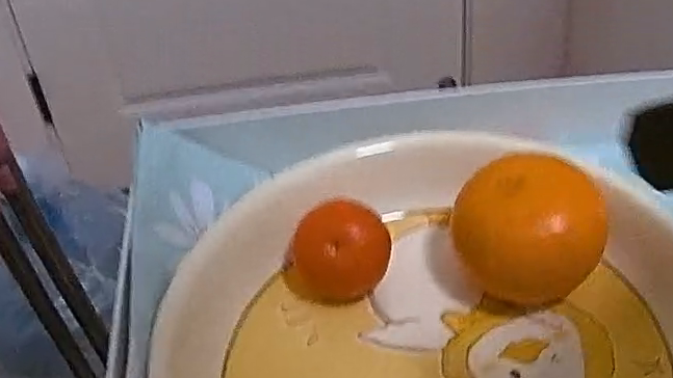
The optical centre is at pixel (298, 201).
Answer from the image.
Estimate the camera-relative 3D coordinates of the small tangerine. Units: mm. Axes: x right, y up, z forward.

22, -11, 273

